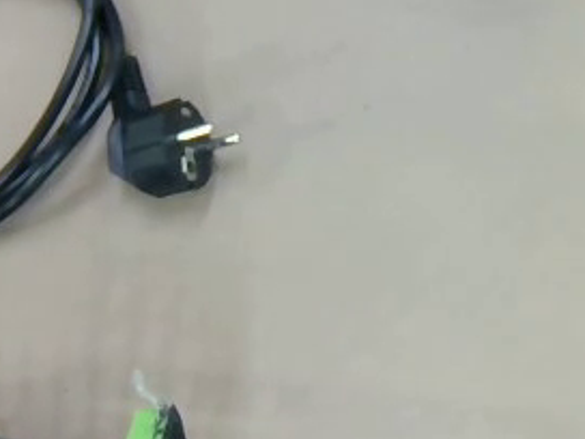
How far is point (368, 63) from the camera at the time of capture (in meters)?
0.324

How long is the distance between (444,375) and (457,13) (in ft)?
0.500

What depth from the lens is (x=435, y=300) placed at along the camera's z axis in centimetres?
31.4

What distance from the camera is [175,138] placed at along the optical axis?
0.999 feet

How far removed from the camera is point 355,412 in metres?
0.317

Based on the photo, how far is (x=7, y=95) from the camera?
34.9 centimetres

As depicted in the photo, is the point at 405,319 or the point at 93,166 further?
the point at 93,166

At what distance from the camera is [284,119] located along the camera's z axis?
0.328 metres

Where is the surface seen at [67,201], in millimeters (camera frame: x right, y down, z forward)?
(-101, -8, 341)

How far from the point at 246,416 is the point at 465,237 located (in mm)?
119

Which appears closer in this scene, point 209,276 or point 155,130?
point 155,130

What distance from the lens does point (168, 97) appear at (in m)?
0.336

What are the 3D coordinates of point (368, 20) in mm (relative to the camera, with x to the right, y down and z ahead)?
(31, -85, 325)

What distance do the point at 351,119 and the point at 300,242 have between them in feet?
0.181

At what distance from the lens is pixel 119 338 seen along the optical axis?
1.096 ft

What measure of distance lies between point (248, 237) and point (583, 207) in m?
0.141

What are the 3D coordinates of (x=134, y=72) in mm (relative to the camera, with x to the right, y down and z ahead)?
(-70, -63, 332)

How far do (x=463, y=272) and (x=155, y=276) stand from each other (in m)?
0.130

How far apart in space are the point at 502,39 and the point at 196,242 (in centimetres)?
15.5

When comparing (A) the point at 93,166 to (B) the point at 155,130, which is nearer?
(B) the point at 155,130

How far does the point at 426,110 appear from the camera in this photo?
0.319 metres
